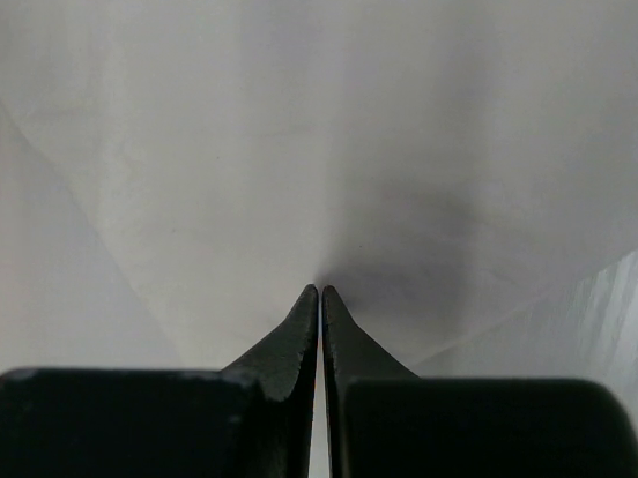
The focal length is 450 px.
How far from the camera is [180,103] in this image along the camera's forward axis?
158mm

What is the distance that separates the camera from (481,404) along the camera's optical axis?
32mm

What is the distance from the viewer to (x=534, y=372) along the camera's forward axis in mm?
130

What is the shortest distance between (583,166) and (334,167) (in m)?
0.068

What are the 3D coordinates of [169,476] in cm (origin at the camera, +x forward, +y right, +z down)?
(2.9, -1.0, 1.6)

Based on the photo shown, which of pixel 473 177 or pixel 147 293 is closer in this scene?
pixel 473 177

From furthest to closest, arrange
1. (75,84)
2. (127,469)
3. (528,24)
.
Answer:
(75,84), (528,24), (127,469)

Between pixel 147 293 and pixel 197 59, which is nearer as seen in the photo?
pixel 197 59

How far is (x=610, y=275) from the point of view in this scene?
0.117m

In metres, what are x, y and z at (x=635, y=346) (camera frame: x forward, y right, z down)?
(0.118, 0.085, 0.029)

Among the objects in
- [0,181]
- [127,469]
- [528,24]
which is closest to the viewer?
[127,469]

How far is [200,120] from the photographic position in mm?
156

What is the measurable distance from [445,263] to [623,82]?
6.4 centimetres

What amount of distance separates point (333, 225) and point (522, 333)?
0.213ft

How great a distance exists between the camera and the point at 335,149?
0.139m

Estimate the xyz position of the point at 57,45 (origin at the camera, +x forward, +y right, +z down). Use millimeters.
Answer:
(174, -100, -74)

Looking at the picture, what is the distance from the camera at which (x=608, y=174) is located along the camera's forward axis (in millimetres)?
113

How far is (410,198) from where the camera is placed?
0.438 ft

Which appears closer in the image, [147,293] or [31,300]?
[147,293]

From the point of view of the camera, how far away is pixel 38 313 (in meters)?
0.210

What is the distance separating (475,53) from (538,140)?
28 millimetres

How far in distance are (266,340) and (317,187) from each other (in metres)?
0.060

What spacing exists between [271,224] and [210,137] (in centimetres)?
3.6
